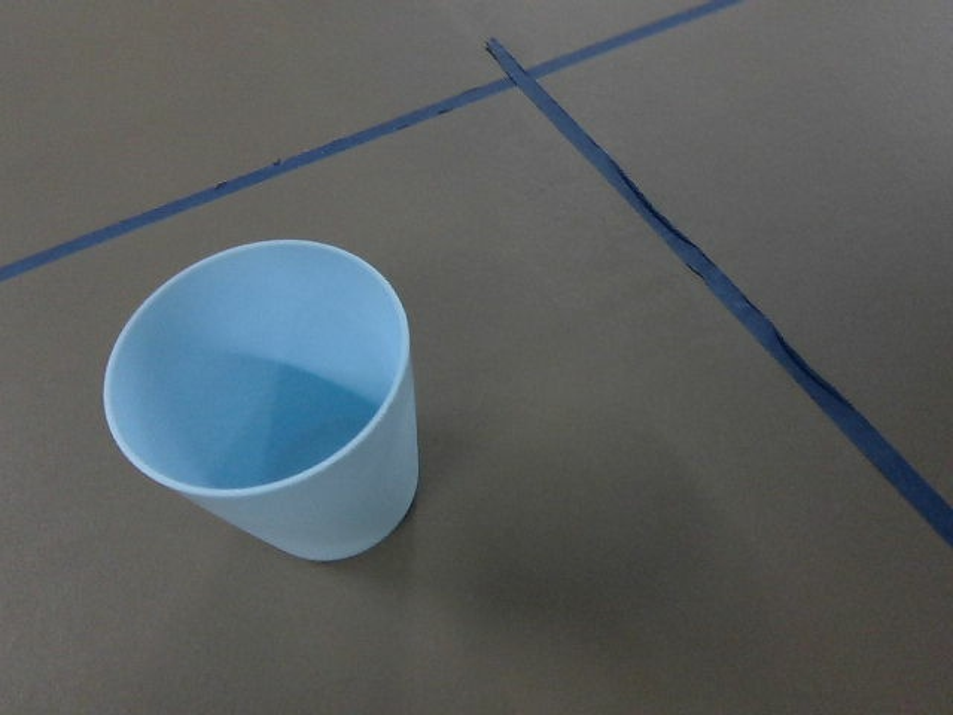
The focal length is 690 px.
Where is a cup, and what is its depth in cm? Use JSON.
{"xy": [259, 380], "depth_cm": 22.0}
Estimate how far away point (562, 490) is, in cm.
23.6
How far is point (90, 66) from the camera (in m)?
0.412
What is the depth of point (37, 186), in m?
0.353
